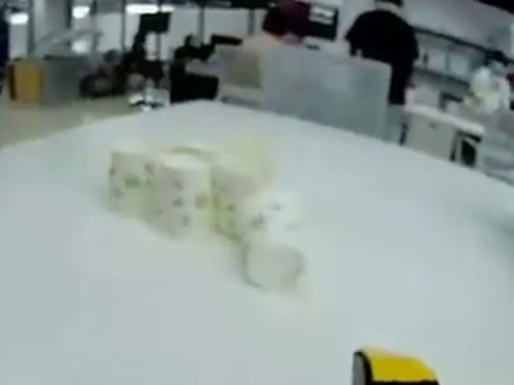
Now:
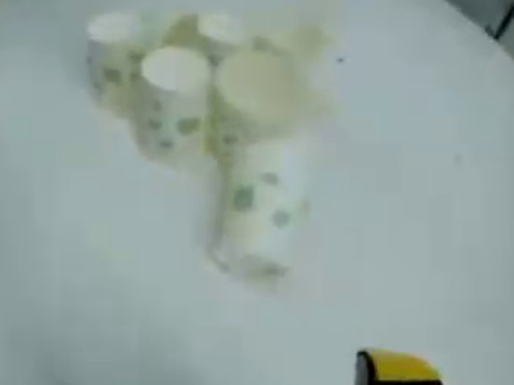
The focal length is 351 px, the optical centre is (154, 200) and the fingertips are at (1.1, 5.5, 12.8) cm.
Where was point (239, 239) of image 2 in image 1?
[265, 243]
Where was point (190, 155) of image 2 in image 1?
[202, 229]
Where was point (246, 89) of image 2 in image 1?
[239, 163]
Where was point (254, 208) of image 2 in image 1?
[268, 223]
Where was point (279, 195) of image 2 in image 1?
[284, 214]
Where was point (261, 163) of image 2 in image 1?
[264, 201]
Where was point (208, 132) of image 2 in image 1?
[212, 212]
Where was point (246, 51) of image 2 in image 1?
[228, 151]
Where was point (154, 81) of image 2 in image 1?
[173, 167]
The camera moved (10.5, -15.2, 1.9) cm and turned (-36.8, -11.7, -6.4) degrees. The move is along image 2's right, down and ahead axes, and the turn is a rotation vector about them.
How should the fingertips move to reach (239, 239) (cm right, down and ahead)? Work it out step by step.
Match in image 1: (265, 243)
Lens distortion: small
Without the rotation = (265, 243) rotated by (36.8, 11.7, 6.4) degrees = (383, 12)
Parallax in y = 12 − 239 = -227 px
Pixels from centre = 12 − 200 = -188 px
Depth = (focal length × move down − pixels from centre × move ahead) / parallax = (351 × (-15.2) − (-188) × 1.9) / (-227) = (-5335.2 − (-357.2)) / (-227) = -4978 / (-227) = 21.9 cm
Right of the camera = (x − centre x) × depth / focal length = (239 − 154) × 21.9 / 351 = 5.3 cm
Down from the camera = (y − centre y) × depth / focal length = (239 − 200) × 21.9 / 351 = 2.4 cm
From the fingertips = (right, down, depth) − fingertips = (5.3, 2.4, 21.9) − (1.1, 5.5, 12.8) = (4.2, -3.1, 9.1) cm
Would closing now pinch that exact spot? no
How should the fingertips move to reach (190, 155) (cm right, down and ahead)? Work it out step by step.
Match in image 1: (202, 229)
Lens distortion: small
Without the rotation = (202, 229) rotated by (36.8, 11.7, 6.4) degrees = (307, -14)
Parallax in y = -14 − 155 = -169 px
Pixels from centre = -14 − 200 = -214 px
Depth = (focal length × move down − pixels from centre × move ahead) / parallax = (351 × (-15.2) − (-214) × 1.9) / (-169) = (-5335.2 − (-406.6)) / (-169) = -4928.6 / (-169) = 29.2 cm
Right of the camera = (x − centre x) × depth / focal length = (190 − 154) × 29.2 / 351 = 3.0 cm
Down from the camera = (y − centre y) × depth / focal length = (155 − 200) × 29.2 / 351 = -3.7 cm
From the fingertips = (right, down, depth) − fingertips = (3.0, -3.7, 29.2) − (1.1, 5.5, 12.8) = (1.9, -9.2, 16.4) cm
Would closing now pinch that exact spot? no
